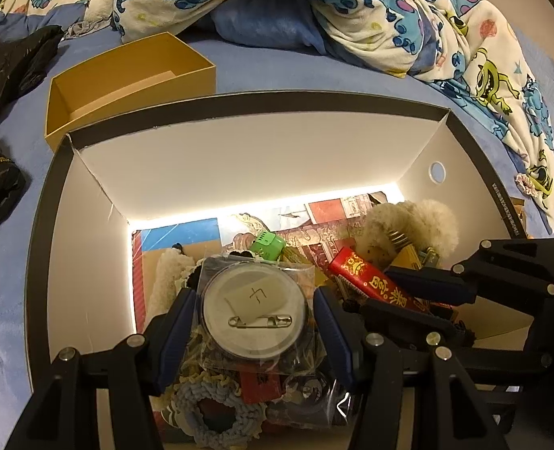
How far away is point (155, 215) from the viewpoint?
19.9 centimetres

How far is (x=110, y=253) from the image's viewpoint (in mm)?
155

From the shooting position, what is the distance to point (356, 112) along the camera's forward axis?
15.8 cm

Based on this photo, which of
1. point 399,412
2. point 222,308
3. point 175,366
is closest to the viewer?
point 399,412

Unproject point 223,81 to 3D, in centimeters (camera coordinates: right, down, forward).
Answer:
(-7.8, -22.0, 32.7)

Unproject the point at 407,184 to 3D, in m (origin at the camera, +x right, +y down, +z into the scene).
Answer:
(0.150, -0.046, 0.252)

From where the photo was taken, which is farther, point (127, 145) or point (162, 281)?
point (162, 281)

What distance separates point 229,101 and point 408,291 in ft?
0.493

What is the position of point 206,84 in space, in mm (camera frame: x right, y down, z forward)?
(-74, -154, 233)

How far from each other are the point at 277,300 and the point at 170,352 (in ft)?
0.193

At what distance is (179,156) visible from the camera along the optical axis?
0.503 feet

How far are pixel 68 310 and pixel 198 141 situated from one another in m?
0.128

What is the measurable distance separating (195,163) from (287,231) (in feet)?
0.324

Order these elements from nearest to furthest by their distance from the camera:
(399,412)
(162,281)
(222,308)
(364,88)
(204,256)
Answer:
(399,412) → (222,308) → (162,281) → (204,256) → (364,88)

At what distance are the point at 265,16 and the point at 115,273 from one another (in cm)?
46.6

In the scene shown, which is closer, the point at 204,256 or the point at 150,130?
the point at 150,130

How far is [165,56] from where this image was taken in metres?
0.297

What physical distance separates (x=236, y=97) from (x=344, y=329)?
5.09 inches

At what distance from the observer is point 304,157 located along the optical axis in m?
0.188

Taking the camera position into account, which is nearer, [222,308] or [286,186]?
[222,308]

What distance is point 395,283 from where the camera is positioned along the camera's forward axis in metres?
0.130

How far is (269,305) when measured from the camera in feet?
0.376

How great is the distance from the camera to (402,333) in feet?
0.328
